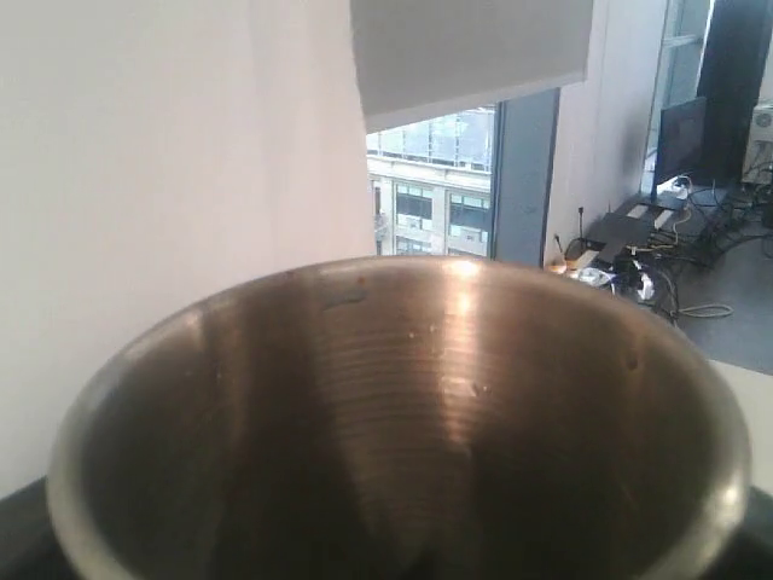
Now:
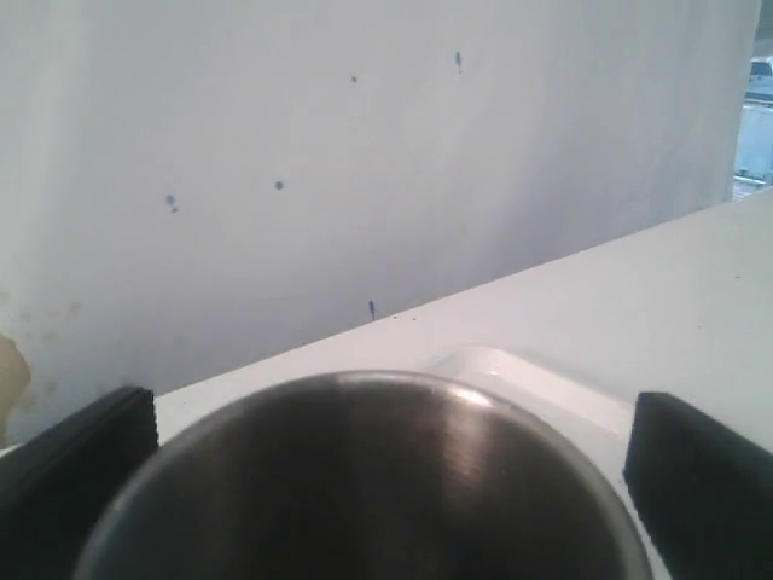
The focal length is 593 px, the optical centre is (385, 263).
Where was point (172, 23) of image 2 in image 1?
out of view
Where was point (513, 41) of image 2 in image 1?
out of view
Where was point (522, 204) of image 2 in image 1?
[40, 421]
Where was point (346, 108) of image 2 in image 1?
out of view
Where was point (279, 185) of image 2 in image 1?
out of view
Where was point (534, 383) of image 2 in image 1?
out of view
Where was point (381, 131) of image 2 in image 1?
out of view
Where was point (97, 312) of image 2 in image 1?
out of view
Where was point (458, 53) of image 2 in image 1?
out of view
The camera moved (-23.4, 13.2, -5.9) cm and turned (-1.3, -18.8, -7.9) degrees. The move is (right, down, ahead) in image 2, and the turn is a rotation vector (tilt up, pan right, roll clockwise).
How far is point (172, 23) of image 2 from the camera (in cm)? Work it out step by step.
Match in image 1: out of view, so can't triangulate
Estimated depth ≈ 33.3 cm
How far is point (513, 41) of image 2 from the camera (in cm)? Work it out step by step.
Match in image 1: out of view, so can't triangulate
Estimated depth ≈ 48.1 cm
